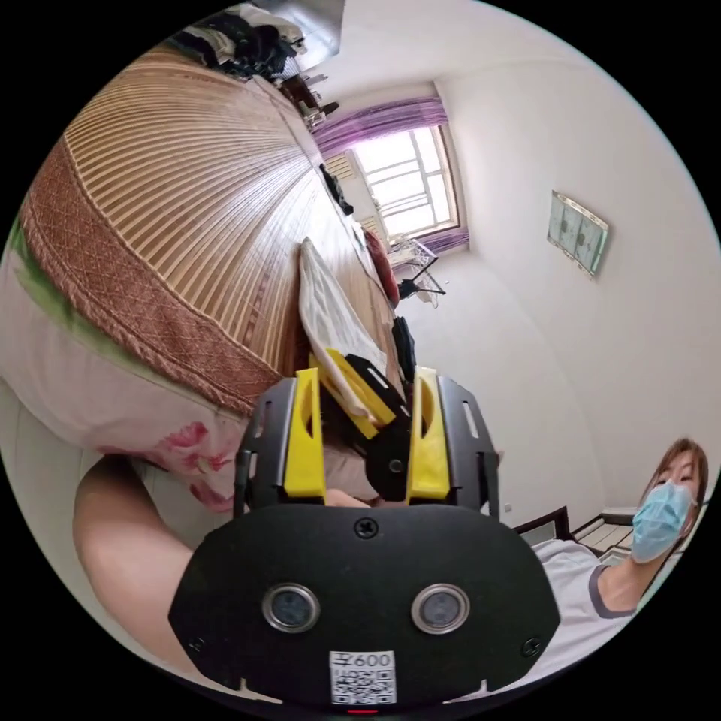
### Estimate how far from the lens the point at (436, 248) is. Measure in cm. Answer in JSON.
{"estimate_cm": 440.1}

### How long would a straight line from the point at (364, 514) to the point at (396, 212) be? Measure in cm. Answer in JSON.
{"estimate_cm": 521.7}

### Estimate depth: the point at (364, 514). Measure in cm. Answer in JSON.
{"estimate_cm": 5.0}

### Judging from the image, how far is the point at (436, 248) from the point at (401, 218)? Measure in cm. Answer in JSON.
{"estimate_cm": 108.8}

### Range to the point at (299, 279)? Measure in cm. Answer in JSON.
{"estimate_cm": 44.4}

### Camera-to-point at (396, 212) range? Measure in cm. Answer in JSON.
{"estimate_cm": 390.6}

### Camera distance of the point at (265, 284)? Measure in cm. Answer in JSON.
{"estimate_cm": 31.8}

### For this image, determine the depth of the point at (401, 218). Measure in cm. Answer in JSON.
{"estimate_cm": 403.5}

